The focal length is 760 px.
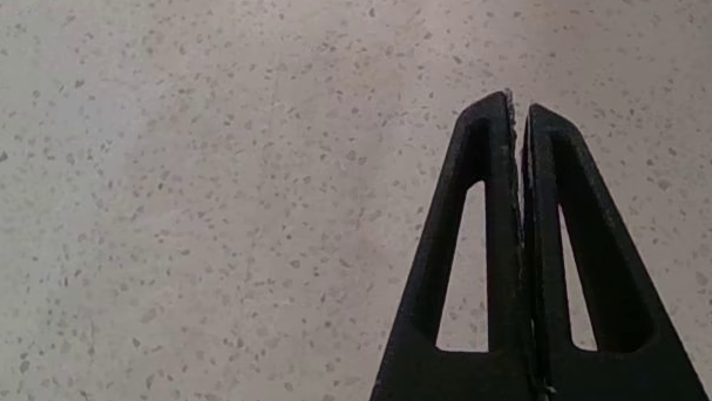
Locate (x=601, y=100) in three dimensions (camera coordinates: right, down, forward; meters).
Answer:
(0.102, -0.041, 0.303)

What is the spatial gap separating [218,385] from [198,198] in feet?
0.242

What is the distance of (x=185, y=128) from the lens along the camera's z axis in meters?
0.322

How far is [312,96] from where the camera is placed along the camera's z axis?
32.1 centimetres

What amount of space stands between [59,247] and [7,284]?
0.87 inches

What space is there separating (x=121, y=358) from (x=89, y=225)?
0.184 ft

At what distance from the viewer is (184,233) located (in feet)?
0.991

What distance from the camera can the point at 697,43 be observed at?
1.016 ft

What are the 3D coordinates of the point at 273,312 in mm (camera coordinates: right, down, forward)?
(-29, 40, 284)

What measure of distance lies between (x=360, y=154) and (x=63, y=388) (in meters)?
0.136

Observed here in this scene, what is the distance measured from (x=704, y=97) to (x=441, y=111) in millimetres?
109

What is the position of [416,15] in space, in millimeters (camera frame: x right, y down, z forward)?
(28, -82, 333)

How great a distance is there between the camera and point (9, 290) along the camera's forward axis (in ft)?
0.990

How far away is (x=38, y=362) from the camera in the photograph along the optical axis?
28.8 cm

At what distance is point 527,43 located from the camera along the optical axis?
1.049ft

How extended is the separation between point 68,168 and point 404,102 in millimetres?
139

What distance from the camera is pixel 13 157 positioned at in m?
0.327

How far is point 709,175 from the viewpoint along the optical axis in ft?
0.931
